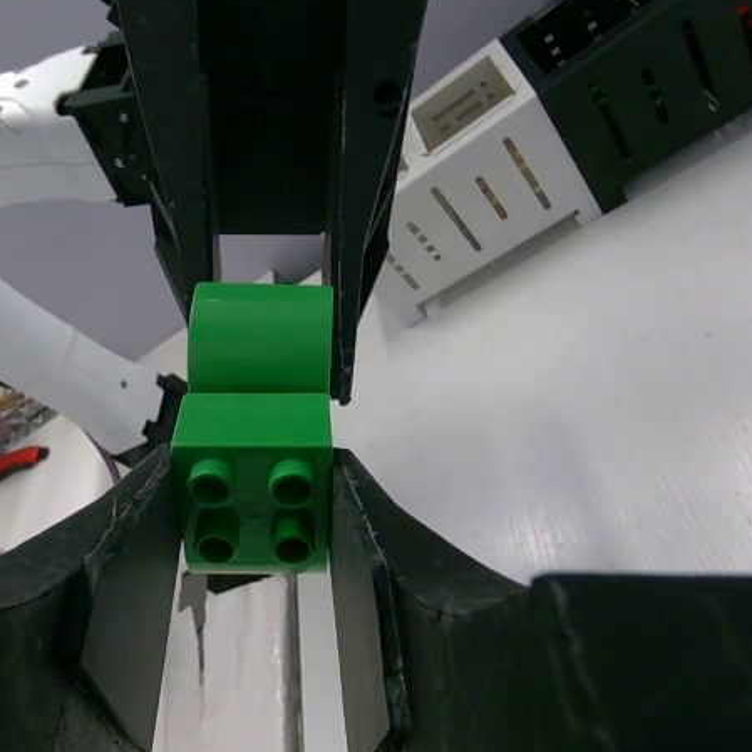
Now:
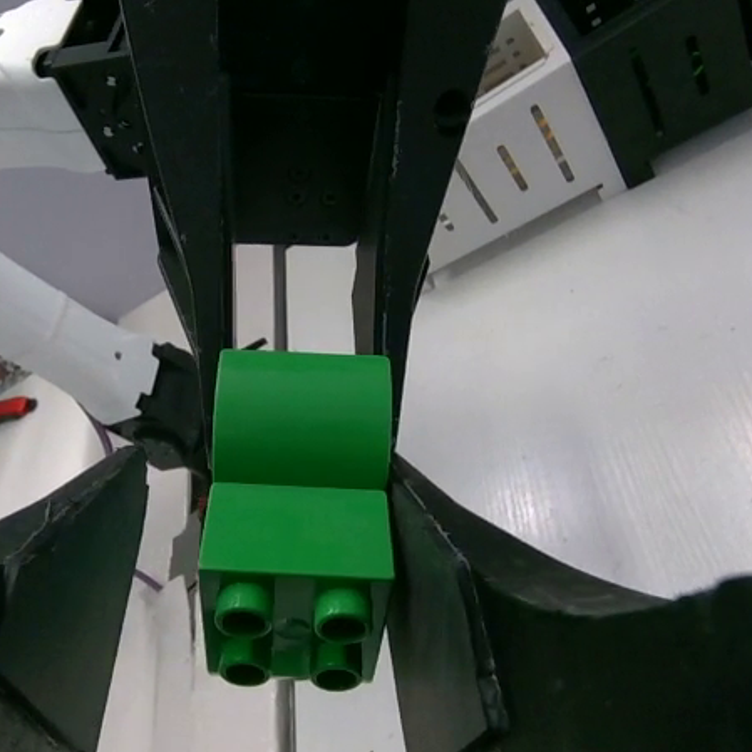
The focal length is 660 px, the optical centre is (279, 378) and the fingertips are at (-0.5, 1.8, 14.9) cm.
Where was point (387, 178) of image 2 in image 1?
[338, 153]
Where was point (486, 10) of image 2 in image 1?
[411, 11]
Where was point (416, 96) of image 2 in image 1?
[358, 87]
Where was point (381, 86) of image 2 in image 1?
[332, 84]
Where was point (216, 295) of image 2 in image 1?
[199, 247]
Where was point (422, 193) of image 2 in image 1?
[367, 164]
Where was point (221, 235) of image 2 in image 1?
[203, 202]
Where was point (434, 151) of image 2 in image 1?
[375, 130]
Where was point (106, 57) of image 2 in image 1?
[119, 97]
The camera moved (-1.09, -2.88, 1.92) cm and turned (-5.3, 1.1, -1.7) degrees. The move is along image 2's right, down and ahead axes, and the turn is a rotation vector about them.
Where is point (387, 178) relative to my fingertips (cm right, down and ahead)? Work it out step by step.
Match in image 1: (338, 153)
Lens distortion: small
With the camera's turn undone = (338, 153) rotated by (5.3, -1.1, 1.7) degrees = (335, 85)
Disparity in y = 85 − 178 = -93 px
Pixels from centre = 85 − 378 = -293 px
Depth = (focal length × move down − pixels from centre × move ahead) / disparity = (660 × (-2.88) − (-293) × 1.92) / (-93) = (-1900.8 − (-562.56)) / (-93) = -1338.24 / (-93) = 14.4 cm
Right of the camera = (x − centre x) × depth / focal length = (387 − 279) × 14.4 / 660 = 2.4 cm
Down from the camera = (y − centre y) × depth / focal length = (178 − 378) × 14.4 / 660 = -4.4 cm
Offset = (right, down, depth) − fingertips = (2.4, -4.4, 14.4) − (-0.5, 1.8, 14.9) = (2.9, -6.2, -0.5) cm
Between the fingers? no
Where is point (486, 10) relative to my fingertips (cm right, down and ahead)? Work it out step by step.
Match in image 1: (411, 11)
Lens distortion: small
With the camera's turn undone = (411, 11) rotated by (5.3, -1.1, 1.7) degrees = (418, -68)
Disparity in y = -68 − 10 = -78 px
Pixels from centre = -68 − 378 = -446 px
Depth = (focal length × move down − pixels from centre × move ahead) / disparity = (660 × (-2.88) − (-446) × 1.92) / (-78) = (-1900.8 − (-856.32)) / (-78) = -1044.48 / (-78) = 13.4 cm
Right of the camera = (x − centre x) × depth / focal length = (486 − 279) × 13.4 / 660 = 4.2 cm
Down from the camera = (y − centre y) × depth / focal length = (10 − 378) × 13.4 / 660 = -7.5 cm
Offset = (right, down, depth) − fingertips = (4.2, -7.5, 13.4) − (-0.5, 1.8, 14.9) = (4.7, -9.3, -1.5) cm
Between the fingers? no
